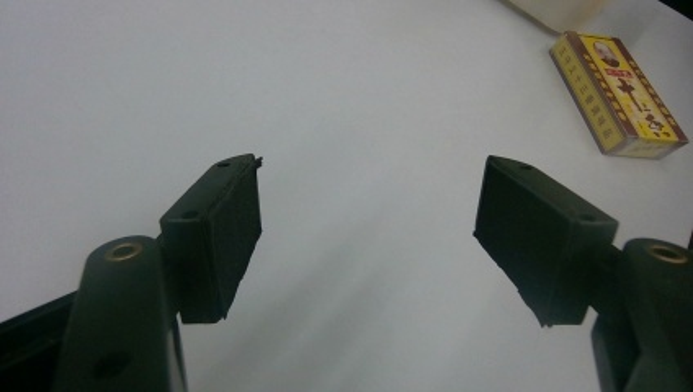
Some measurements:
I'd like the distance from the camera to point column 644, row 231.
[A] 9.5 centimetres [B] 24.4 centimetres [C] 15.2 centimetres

[B] 24.4 centimetres

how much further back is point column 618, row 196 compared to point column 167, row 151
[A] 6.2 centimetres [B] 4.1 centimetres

[A] 6.2 centimetres

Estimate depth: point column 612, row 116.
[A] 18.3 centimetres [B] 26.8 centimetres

[B] 26.8 centimetres

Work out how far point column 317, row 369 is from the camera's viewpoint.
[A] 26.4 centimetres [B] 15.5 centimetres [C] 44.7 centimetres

[B] 15.5 centimetres

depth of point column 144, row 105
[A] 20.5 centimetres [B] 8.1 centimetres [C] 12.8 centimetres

[A] 20.5 centimetres

